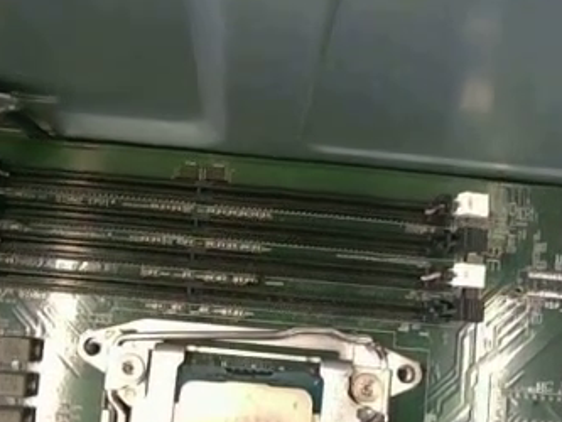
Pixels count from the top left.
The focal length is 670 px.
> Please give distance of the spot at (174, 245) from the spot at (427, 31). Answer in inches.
Approximately 3.9 in
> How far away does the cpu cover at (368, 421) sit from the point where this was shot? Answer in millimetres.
Approximately 189 mm
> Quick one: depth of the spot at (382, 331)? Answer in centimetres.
Approximately 20.1 cm
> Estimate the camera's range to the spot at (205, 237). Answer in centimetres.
Approximately 20.3 cm
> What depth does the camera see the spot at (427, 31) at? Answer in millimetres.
Approximately 136 mm
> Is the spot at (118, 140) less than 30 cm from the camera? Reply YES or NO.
YES
